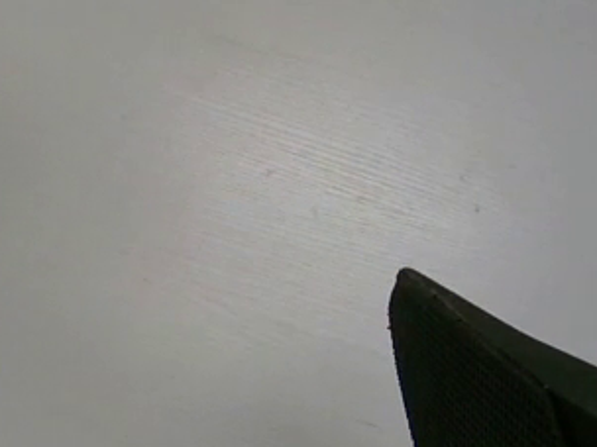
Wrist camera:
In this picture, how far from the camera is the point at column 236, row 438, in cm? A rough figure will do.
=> Roughly 51 centimeters
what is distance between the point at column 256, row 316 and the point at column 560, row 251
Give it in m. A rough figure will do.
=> Roughly 0.20 meters
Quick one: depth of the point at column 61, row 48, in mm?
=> Roughly 567 millimeters
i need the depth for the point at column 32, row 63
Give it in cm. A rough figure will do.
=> Roughly 57 centimeters
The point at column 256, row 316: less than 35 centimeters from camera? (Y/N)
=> N
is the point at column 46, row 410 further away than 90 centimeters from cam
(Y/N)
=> N
